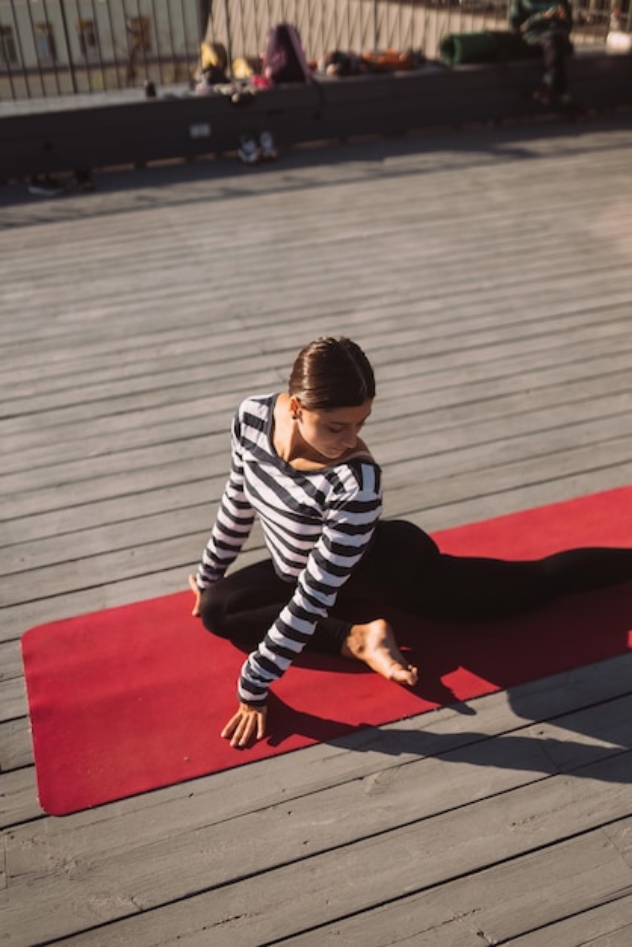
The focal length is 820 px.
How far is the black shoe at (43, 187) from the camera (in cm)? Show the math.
Edges: (27, 187), (63, 187)
Actual size parallel to the image plane ≈ 31.4 cm
Apparent size = 63 − 27 = 36 px
Depth = focal length × actual size ÷ apparent size = 820 × 31.4 ÷ 36 = 715.2 cm
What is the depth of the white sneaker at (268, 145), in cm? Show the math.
Edges: (263, 131), (271, 160)
Actual size parallel to the image plane ≈ 28.6 cm
Apparent size = √((271 − 263)² + (160 − 131)²) = 30 px
Depth = focal length × actual size ÷ apparent size = 820 × 28.6 ÷ 30 = 781.7 cm
